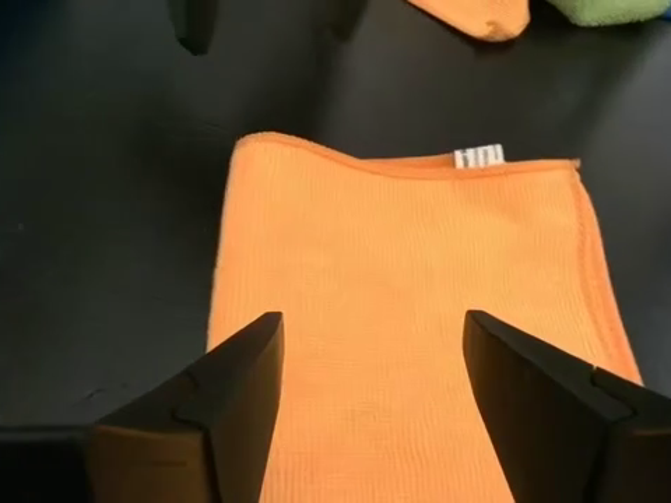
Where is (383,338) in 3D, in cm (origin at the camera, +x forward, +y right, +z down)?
(16.7, 1.8, 3.2)

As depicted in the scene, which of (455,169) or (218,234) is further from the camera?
(455,169)

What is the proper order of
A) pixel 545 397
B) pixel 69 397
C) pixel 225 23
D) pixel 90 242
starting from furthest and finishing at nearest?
1. pixel 225 23
2. pixel 90 242
3. pixel 69 397
4. pixel 545 397

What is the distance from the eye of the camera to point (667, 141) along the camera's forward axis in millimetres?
270

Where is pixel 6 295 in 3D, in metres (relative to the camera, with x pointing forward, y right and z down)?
(0.155, -0.114, 0.015)

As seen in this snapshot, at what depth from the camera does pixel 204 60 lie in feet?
0.768

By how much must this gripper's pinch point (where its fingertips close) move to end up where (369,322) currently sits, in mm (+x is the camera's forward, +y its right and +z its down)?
(61, 3, 6)

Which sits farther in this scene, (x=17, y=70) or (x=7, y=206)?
(x=17, y=70)

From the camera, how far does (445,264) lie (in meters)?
0.190

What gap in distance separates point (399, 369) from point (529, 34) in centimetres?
25.8

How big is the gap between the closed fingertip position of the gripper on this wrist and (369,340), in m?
0.058

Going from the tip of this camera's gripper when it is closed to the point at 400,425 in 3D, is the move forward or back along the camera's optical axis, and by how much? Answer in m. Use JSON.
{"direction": "forward", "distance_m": 0.042}

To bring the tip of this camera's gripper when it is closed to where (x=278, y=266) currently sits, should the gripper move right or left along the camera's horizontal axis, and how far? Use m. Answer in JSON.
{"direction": "left", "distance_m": 0.032}

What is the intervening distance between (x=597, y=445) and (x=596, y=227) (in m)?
0.178

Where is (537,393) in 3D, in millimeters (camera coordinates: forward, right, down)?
(74, 34, 24)

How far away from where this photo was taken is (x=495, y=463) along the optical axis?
0.149 m

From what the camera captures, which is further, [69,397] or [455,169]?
[455,169]

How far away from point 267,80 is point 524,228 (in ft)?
0.485

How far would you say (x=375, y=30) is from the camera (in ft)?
0.899

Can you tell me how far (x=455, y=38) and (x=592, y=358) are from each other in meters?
0.209

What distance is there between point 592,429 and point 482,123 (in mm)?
214

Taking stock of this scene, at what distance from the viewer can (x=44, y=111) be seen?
0.654ft

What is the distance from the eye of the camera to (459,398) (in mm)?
159

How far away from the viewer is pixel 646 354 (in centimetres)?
18.9

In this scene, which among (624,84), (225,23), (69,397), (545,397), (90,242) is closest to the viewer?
(545,397)

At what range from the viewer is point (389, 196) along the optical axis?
20.3cm
